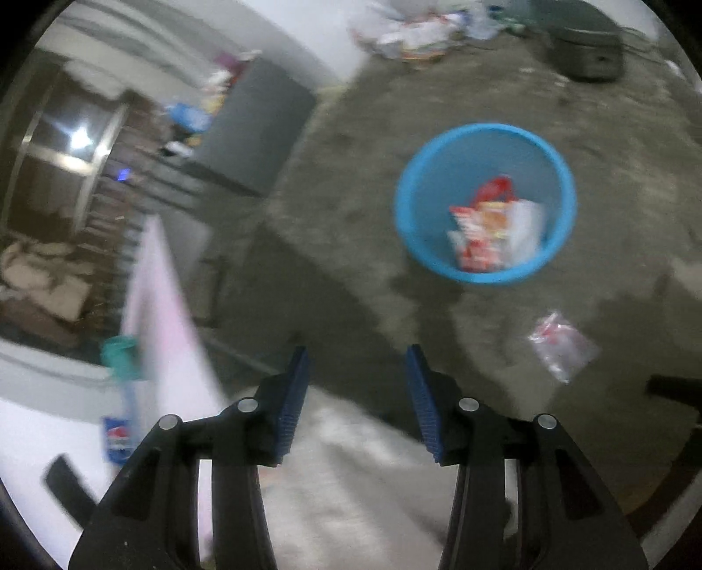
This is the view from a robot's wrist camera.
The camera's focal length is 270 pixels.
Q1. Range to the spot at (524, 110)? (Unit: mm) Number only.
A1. 463

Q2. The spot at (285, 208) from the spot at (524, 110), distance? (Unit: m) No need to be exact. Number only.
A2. 0.87

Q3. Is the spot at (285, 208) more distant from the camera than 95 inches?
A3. No.

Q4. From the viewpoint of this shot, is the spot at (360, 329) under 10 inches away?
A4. No.

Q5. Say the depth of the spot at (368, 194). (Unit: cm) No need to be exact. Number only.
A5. 71

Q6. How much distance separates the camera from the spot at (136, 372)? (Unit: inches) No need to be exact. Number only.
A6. 10

